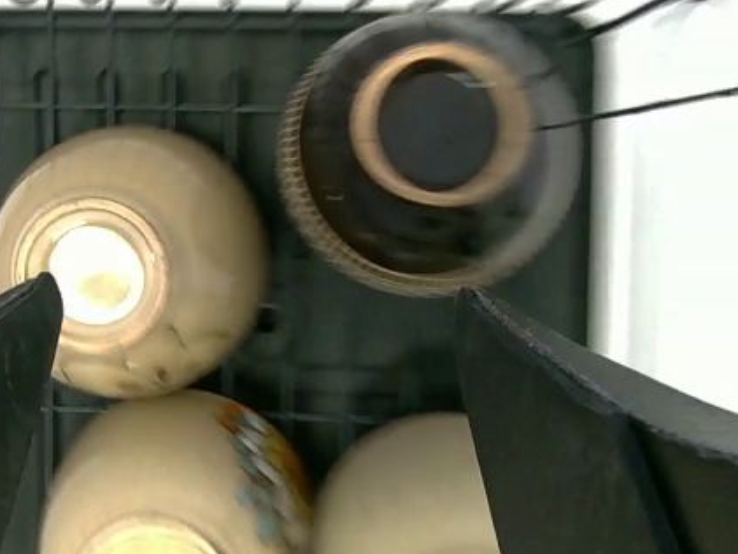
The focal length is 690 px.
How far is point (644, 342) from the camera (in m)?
0.347
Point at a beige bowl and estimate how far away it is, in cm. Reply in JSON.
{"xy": [142, 223], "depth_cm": 23.3}
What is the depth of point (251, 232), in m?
0.275
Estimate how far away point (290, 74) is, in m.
0.318
